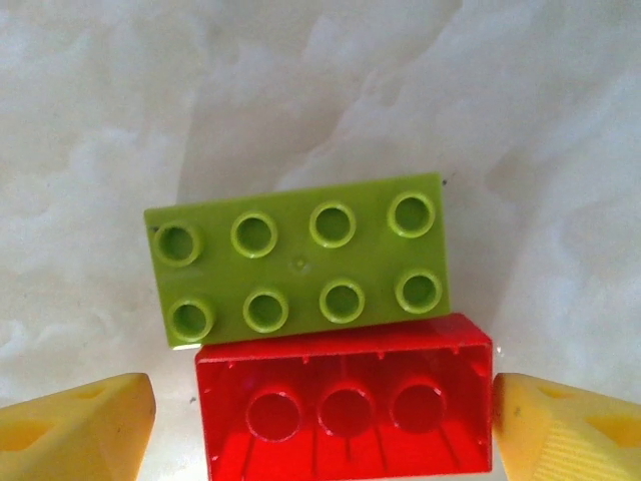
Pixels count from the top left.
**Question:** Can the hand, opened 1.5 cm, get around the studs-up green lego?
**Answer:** no

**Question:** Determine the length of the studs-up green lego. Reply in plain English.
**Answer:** At full length, the studs-up green lego measures close to 6.1 cm.

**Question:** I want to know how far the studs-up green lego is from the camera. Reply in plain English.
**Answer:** From where the picture was taken, the studs-up green lego is about 8.2 cm away.

